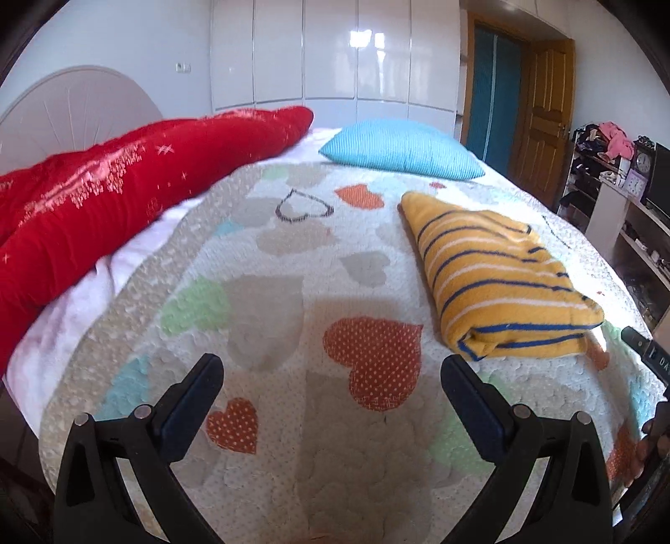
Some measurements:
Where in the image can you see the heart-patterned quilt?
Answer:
column 272, row 293
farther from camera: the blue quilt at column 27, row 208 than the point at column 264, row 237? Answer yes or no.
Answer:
no blue quilt visible
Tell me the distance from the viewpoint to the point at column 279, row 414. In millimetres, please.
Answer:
about 165 mm
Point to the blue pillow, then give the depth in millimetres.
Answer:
column 398, row 147, 557 mm
